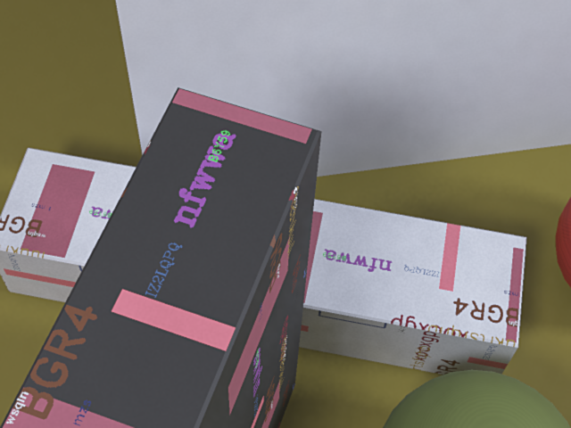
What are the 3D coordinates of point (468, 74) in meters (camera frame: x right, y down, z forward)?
(0.072, -0.055, 0.381)

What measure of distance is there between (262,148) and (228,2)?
111 mm

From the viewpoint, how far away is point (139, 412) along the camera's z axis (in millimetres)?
195

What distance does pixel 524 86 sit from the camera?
1.294 ft

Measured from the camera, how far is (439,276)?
1.182 ft

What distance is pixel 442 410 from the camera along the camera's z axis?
1.010 feet

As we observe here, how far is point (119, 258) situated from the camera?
212mm

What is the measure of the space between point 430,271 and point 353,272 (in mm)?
29

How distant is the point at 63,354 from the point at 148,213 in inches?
1.46

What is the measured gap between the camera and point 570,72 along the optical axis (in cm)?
39.2

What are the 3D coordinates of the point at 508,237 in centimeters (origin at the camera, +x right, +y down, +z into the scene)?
(8.4, 0.9, 37.0)

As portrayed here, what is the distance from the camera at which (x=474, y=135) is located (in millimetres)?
420

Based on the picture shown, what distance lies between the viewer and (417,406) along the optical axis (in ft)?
1.037

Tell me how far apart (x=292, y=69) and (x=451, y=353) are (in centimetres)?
12.1

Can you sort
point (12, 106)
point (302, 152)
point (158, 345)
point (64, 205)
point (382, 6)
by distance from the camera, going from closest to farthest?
point (158, 345) < point (302, 152) < point (382, 6) < point (64, 205) < point (12, 106)

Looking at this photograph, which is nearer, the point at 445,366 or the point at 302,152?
the point at 302,152

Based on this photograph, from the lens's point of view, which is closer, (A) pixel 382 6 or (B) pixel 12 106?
(A) pixel 382 6

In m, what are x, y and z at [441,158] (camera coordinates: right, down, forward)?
(0.069, -0.025, 0.431)

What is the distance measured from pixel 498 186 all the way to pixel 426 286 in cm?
8.9

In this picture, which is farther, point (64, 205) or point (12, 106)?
point (12, 106)

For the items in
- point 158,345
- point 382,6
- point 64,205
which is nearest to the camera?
point 158,345

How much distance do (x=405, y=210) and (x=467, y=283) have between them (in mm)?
67

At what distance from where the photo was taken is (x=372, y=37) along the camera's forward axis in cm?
35.2
